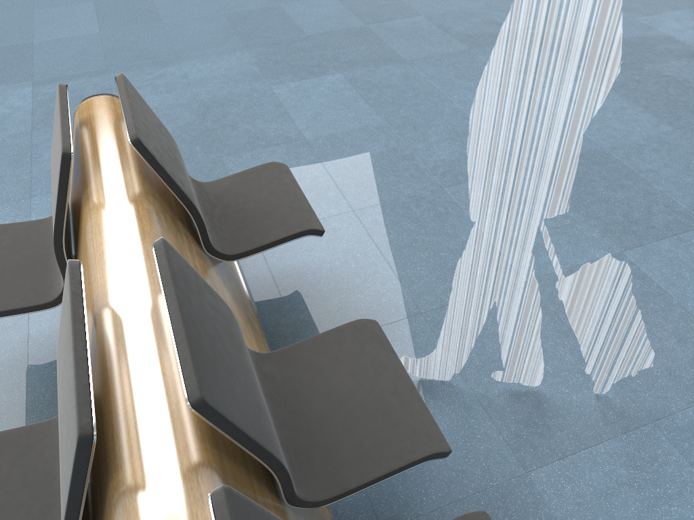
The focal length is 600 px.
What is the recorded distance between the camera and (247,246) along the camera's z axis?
2.14 m

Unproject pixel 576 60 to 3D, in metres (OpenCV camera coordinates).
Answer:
(0.51, -0.45, 1.34)

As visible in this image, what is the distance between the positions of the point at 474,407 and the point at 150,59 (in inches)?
138

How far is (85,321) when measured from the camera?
47.3 inches

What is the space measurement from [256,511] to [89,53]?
433 cm

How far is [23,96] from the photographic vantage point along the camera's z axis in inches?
154

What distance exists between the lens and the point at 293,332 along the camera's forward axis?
234cm

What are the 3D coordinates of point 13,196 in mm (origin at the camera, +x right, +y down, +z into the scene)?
(-1703, -324, 3074)

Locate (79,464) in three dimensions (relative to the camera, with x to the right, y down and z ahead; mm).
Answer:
(-458, 350, 1030)

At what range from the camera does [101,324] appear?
1362 mm

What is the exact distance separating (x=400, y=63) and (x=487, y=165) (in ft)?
9.40

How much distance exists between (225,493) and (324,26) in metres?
4.40

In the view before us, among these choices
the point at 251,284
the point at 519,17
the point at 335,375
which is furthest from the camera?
the point at 251,284

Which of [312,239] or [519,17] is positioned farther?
[312,239]

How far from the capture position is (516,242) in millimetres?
1702

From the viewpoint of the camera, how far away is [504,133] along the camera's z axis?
148cm

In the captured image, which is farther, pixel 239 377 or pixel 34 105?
pixel 34 105

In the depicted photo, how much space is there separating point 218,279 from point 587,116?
1.25 m

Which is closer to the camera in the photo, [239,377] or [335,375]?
[239,377]

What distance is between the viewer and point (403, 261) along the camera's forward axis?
264 cm

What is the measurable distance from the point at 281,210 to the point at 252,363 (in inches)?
30.1

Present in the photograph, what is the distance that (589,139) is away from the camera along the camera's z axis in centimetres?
337

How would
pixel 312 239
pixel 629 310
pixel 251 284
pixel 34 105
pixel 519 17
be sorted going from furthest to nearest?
pixel 34 105
pixel 312 239
pixel 251 284
pixel 629 310
pixel 519 17
